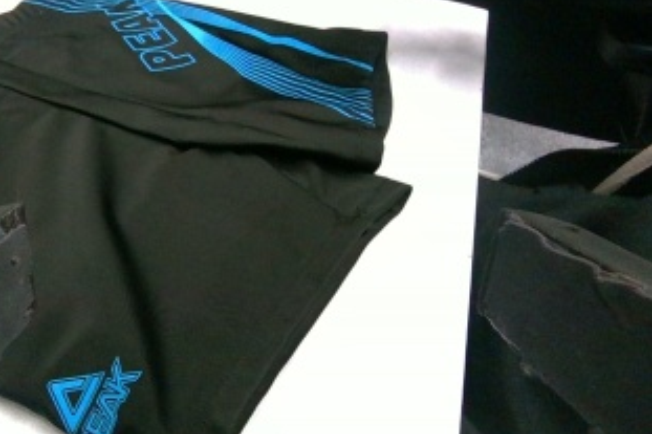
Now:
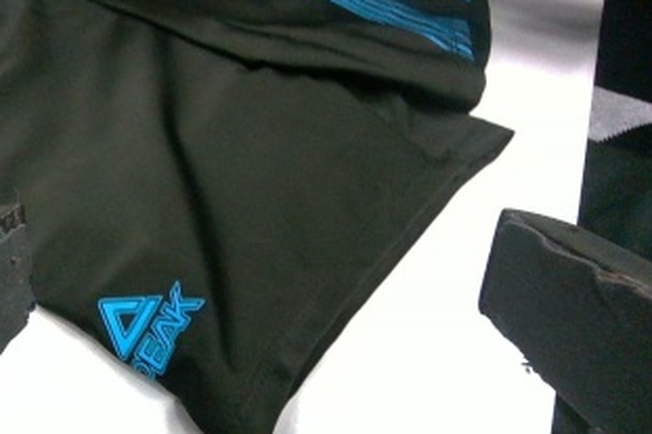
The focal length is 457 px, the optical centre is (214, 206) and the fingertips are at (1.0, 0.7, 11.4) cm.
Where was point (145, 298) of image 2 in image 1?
[89, 376]
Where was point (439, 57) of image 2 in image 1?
[344, 126]
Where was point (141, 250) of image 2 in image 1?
[84, 331]
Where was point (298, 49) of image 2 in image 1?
[223, 128]
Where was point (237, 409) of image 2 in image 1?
out of view
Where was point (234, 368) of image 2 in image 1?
[171, 431]
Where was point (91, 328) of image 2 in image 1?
[41, 409]
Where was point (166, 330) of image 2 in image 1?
[109, 403]
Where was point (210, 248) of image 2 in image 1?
[147, 322]
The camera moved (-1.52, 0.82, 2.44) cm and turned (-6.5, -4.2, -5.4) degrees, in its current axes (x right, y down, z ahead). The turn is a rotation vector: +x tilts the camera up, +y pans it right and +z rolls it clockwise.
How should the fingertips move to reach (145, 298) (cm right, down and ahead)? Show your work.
Match in image 1: (89, 376)
Lens distortion: small
Without the rotation = (89, 376) rotated by (6.5, 4.2, 5.4) degrees = (116, 307)
Parallax in x = 116 − 145 = -29 px
Pixels from centre = 116 − 214 = -98 px
Depth = (focal length × move right − pixels from centre × move ahead) ÷ parallax = (457 × (-1.52) − (-98) × 2.44) ÷ (-29) = (-694.64 − (-239.12)) ÷ (-29) = -455.52 ÷ (-29) = 15.7 cm
Right of the camera = (x − centre x) × depth ÷ focal length = (145 − 214) × 15.7 ÷ 457 = -2.4 cm
Down from the camera = (y − centre y) × depth ÷ focal length = (298 − 206) × 15.7 ÷ 457 = 3.2 cm
Offset = (right, down, depth) − fingertips = (-2.4, 3.2, 15.7) − (1.0, 0.7, 11.4) = (-3.4, 2.5, 4.3) cm
If I closed now, would that point be between the fingertips? no
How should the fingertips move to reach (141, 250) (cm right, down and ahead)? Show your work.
Match in image 1: (84, 331)
Lens distortion: small
Without the rotation = (84, 331) rotated by (6.5, 4.2, 5.4) degrees = (114, 264)
Parallax in x = 114 − 141 = -27 px
Pixels from centre = 114 − 214 = -100 px
Depth = (focal length × move right − pixels from centre × move ahead) ÷ parallax = (457 × (-1.52) − (-100) × 2.44) ÷ (-27) = (-694.64 − (-244)) ÷ (-27) = -450.64 ÷ (-27) = 16.7 cm
Right of the camera = (x − centre x) × depth ÷ focal length = (141 − 214) × 16.7 ÷ 457 = -2.7 cm
Down from the camera = (y − centre y) × depth ÷ focal length = (250 − 206) × 16.7 ÷ 457 = 1.6 cm
Offset = (right, down, depth) − fingertips = (-2.7, 1.6, 16.7) − (1.0, 0.7, 11.4) = (-3.7, 0.9, 5.3) cm
If I closed now, would that point be between the fingertips? no
